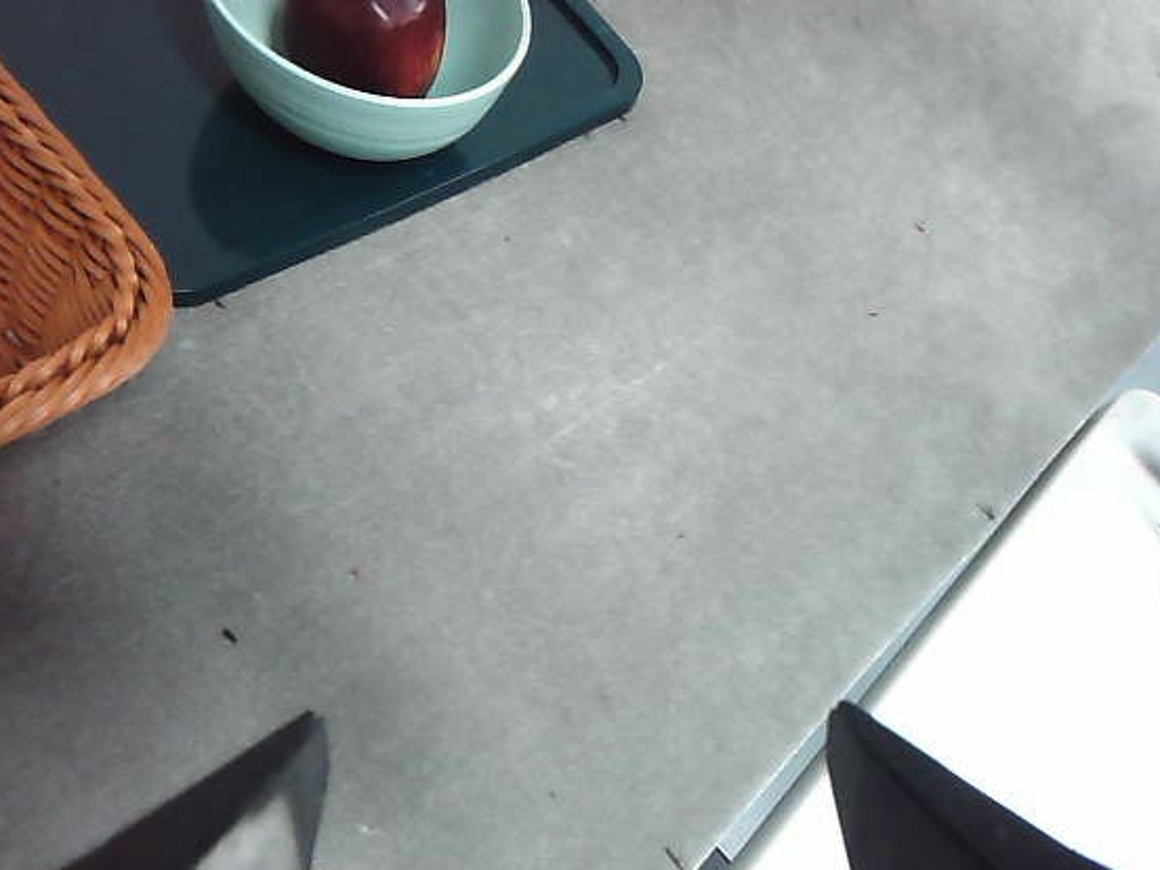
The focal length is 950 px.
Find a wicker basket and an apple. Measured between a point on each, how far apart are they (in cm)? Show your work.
Wicker basket: at (30, 284), depth ≈ 28.8 cm
Apple: at (381, 47), depth ≈ 35.0 cm
Difference across the image ≈ 13.7 cm
Depth difference = 35.0 - 28.8 = 6.2 cm
Straight-line distance = √(difference across the image² + depth difference²) = √(13.7² + 6.2²) = 15.0 cm
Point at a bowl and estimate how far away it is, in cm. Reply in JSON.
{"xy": [358, 125], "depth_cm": 34.3}
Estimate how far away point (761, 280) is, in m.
0.438
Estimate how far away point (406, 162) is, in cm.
39.1
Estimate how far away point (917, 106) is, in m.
0.535
